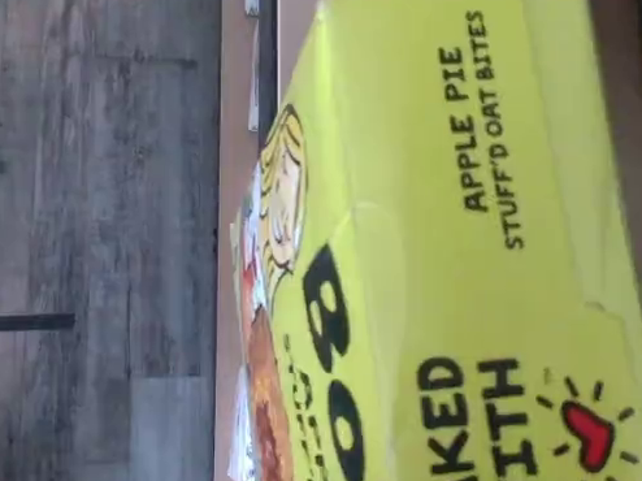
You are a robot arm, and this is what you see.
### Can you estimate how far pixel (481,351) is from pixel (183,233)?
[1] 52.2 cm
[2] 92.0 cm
2

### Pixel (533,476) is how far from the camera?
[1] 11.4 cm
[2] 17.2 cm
1

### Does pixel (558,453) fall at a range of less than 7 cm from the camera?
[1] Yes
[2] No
2

